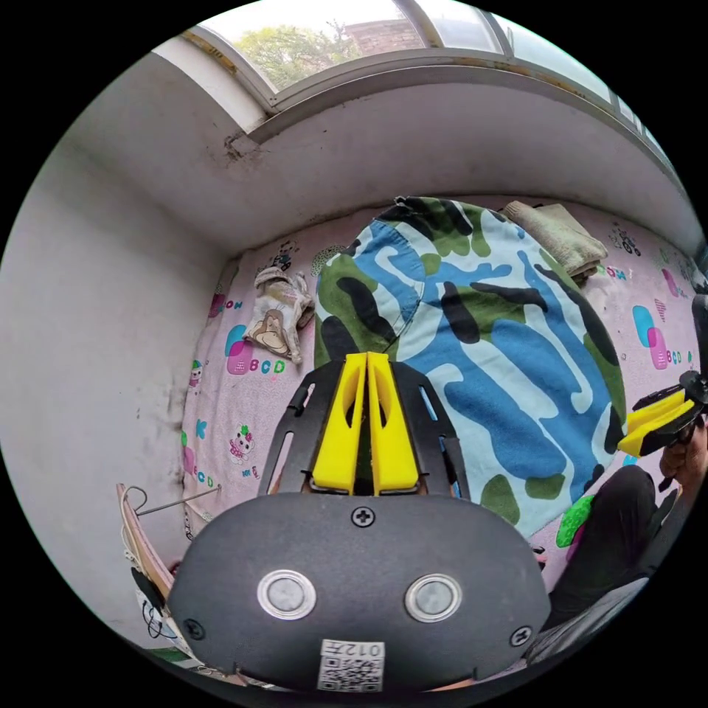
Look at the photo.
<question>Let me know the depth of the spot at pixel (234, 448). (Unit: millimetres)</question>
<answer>604</answer>
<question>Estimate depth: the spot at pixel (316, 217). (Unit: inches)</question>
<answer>29.4</answer>
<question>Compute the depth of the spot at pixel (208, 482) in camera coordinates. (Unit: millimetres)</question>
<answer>614</answer>
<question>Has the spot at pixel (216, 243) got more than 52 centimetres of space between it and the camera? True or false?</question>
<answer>True.</answer>
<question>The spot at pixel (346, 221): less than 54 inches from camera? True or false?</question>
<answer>True.</answer>
